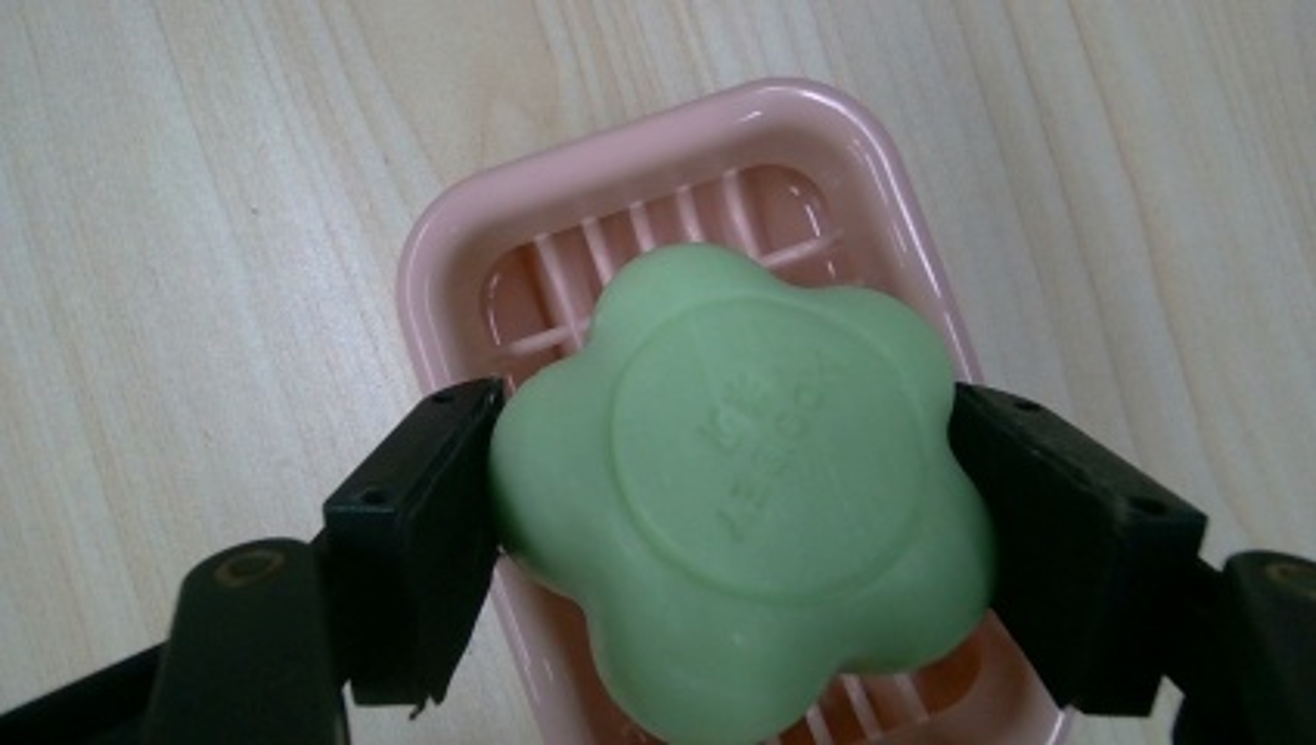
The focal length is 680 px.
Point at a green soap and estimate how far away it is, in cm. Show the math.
Position in the image: (737, 504)
Edges: (638, 263), (833, 676)
Size in the image = √((833 - 638)² + (676 - 263)²) = 457 px
Real size ≈ 5.1 cm
Depth = focal length × real size / size in the image = 680 × 5.1 / 457 = 7.6 cm
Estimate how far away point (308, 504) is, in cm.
13.6
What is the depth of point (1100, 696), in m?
0.069
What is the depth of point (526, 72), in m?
0.139
